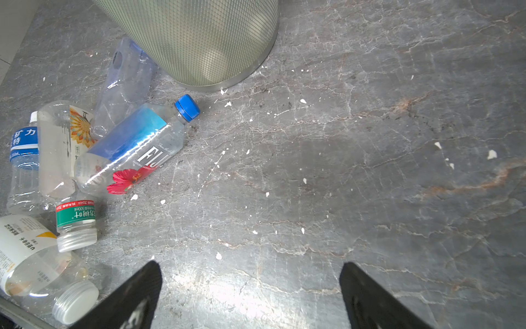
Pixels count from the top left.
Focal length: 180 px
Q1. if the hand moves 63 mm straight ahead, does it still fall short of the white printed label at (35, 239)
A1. Yes.

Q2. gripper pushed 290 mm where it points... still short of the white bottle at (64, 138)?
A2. No.

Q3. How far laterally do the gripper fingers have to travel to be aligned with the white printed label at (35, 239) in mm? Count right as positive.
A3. -297

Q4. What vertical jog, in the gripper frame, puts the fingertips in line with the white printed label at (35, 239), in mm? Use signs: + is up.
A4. -114

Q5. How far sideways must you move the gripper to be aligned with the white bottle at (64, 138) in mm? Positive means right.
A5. -266

